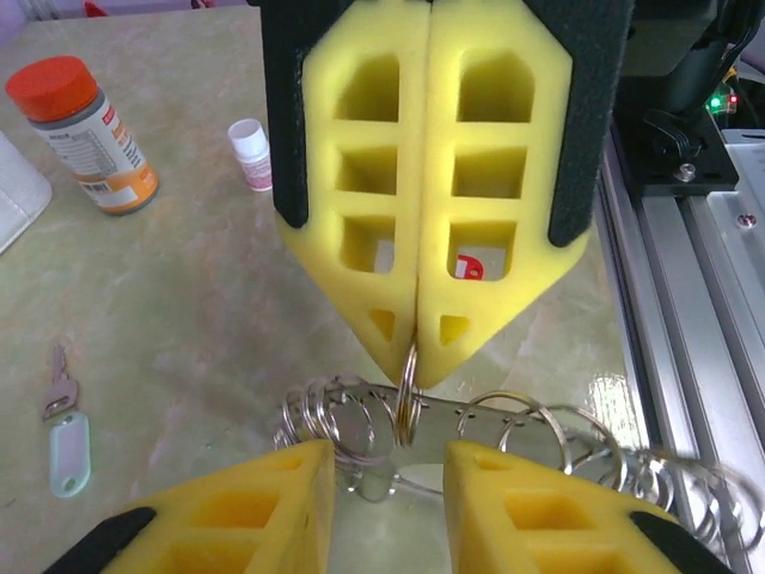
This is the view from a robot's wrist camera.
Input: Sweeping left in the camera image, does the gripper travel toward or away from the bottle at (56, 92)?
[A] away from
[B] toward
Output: B
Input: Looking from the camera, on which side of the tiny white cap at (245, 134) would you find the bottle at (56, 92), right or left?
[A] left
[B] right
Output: A
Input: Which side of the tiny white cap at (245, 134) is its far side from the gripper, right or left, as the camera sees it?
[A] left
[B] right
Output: A
